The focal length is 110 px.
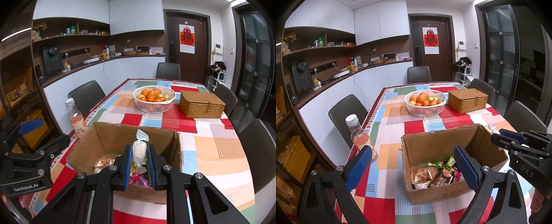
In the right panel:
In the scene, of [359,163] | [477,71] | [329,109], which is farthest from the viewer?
[477,71]

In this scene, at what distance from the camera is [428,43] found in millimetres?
1910

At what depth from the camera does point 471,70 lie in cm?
184.0

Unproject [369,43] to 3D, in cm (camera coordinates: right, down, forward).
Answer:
(-84.5, -145.8, 158.1)

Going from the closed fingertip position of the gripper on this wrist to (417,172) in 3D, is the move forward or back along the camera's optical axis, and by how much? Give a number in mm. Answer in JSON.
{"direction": "forward", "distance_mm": 142}

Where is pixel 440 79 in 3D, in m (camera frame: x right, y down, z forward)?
(0.687, -0.910, 2.413)

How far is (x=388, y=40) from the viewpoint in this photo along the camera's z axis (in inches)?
66.07

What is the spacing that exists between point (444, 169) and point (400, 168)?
14.8 cm

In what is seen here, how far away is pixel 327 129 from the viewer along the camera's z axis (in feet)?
2.444

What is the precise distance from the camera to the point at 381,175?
0.317m

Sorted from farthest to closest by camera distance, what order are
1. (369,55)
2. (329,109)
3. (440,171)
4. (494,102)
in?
(369,55)
(494,102)
(329,109)
(440,171)

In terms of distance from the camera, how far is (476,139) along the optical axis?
29.0 cm

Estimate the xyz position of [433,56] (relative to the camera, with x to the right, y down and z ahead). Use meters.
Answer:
(0.458, -1.370, 2.089)

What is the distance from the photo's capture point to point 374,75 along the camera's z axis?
180.2 cm

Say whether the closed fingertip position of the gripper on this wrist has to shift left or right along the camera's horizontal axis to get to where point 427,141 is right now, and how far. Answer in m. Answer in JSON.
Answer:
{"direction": "right", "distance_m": 0.039}

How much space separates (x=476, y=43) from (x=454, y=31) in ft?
1.953

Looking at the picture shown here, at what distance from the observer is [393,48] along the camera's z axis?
1791mm

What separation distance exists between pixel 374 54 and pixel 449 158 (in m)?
2.259

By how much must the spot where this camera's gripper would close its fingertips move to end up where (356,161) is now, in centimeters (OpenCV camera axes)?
(-5.3, 0.8, -4.6)

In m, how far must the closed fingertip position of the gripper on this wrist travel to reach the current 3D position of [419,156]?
0.196

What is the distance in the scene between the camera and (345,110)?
72.4 cm

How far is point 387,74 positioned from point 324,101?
1.325 metres

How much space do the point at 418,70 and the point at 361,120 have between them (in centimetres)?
124.9

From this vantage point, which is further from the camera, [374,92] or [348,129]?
[374,92]

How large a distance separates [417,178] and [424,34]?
251.2 centimetres

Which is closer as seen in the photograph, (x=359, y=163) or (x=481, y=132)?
(x=359, y=163)

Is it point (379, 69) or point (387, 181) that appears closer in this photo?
point (387, 181)
